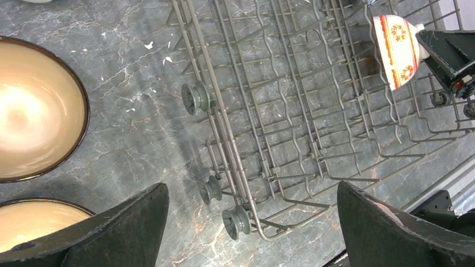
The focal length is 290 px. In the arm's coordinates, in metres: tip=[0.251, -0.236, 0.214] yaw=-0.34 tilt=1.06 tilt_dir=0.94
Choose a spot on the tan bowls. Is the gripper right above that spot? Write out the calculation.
Tan bowls: at (21, 107)
Spot straight below the gripper: (171, 186)
Gap right in the image ≈ -0.137 m
Gap up in the image ≈ 0.073 m
Image right, in the arm's axes = (cos(yaw), sin(yaw)) = (cos(-0.34), sin(-0.34)) = (0.943, -0.333)
Image up, in the arm's axes = (-sin(yaw), cos(yaw)) = (0.333, 0.943)
Move = gap right × image right + gap up × image up = -0.137 × (0.943, -0.333) + 0.073 × (0.333, 0.943) = (-0.105, 0.114) m
Target = tip + move = (0.251, -0.236) + (-0.105, 0.114) = (0.146, -0.122) m
Distance to move = √((-0.105)² + 0.114²) = 0.155 m
Lined up (within 0.02 m)? 0.155 ≥ 0.02, so no
